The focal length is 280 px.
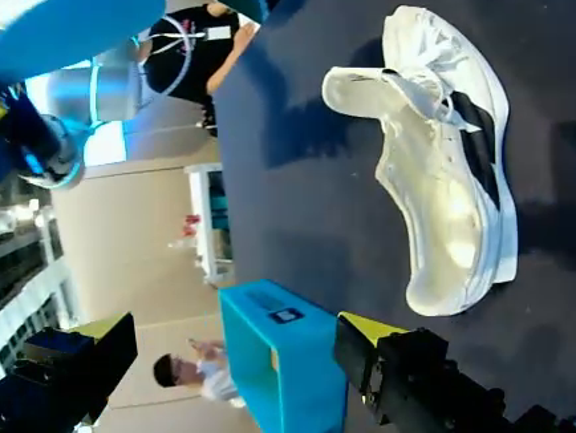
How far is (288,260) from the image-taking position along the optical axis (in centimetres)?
63.4

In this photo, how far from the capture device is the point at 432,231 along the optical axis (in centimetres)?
23.2

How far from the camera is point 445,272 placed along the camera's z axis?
20.4 centimetres

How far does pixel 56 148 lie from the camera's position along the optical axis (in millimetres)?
240

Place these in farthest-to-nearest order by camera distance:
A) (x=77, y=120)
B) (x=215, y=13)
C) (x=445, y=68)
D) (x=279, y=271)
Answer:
1. (x=215, y=13)
2. (x=279, y=271)
3. (x=77, y=120)
4. (x=445, y=68)

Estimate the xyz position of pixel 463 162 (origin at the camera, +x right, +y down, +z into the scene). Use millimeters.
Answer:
(124, -35, 165)

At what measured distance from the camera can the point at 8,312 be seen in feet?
8.986

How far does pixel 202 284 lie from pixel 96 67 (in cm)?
246.2

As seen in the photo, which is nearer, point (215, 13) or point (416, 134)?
point (416, 134)

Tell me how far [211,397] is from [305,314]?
4.605 ft

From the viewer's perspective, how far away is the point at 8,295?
298.3 centimetres

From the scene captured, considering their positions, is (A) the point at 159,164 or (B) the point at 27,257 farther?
(B) the point at 27,257

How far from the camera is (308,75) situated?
0.457m

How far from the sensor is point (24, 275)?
3668 mm

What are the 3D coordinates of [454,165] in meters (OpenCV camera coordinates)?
(0.114, -0.033, 0.164)

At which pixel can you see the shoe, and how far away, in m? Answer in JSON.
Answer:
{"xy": [438, 178], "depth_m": 0.244}

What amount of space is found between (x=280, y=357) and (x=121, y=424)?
2218 mm

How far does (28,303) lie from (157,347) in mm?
3789
